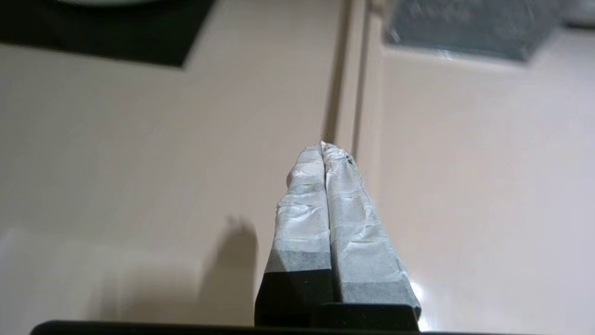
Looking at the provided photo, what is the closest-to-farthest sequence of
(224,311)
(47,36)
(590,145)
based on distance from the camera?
(224,311), (590,145), (47,36)

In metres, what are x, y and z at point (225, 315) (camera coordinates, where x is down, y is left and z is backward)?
(0.107, 0.052, -0.217)

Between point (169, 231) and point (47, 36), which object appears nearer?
point (169, 231)

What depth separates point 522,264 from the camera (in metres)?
0.231

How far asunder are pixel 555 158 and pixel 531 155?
2.2cm

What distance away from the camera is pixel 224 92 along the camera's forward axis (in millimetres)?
311

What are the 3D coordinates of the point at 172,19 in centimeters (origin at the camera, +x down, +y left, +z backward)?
(-17.7, 14.8, -35.4)

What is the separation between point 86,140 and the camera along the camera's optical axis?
0.284 meters

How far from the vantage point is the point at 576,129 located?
0.287 meters

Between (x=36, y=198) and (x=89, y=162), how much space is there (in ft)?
0.164

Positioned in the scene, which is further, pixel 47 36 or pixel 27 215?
pixel 47 36

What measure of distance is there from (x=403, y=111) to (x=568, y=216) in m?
0.164

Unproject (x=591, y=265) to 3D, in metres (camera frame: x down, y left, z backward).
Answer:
(0.076, -0.232, -0.231)

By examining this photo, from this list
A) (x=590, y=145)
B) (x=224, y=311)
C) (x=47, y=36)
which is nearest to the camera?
(x=224, y=311)

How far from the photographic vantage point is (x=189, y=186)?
0.868 feet

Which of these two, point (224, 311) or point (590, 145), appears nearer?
point (224, 311)

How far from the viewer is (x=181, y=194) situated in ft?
0.857

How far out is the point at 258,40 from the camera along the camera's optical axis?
34.4cm

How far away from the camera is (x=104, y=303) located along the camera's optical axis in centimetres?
22.1

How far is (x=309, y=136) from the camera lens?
287 mm

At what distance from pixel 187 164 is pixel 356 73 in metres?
0.195

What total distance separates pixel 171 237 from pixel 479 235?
9.95 inches

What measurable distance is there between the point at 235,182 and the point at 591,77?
389 mm
